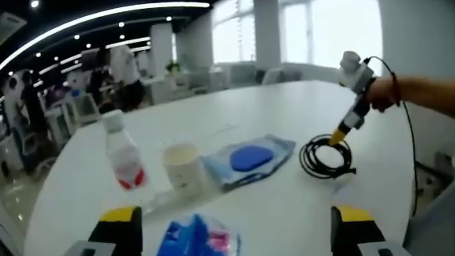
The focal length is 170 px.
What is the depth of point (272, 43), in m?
2.686
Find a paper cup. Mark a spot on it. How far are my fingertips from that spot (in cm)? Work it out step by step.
Where the fingertips would meet: at (232, 202), depth ≈ 12.4 cm
Paper cup: at (181, 160), depth ≈ 26.8 cm
Ahead = object depth - fingertip depth = 26.8 - 12.4 = 14.4 cm
Right of the fingertips ≈ -8.6 cm
Down from the fingertips ≈ -1.1 cm
Total distance = sqrt(ahead^2 + right^2 + down^2) = sqrt(14.4^2 + (-8.6)^2 + (-1.1)^2) = 16.8 cm
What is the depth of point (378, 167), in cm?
31.1
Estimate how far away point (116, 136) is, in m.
0.192
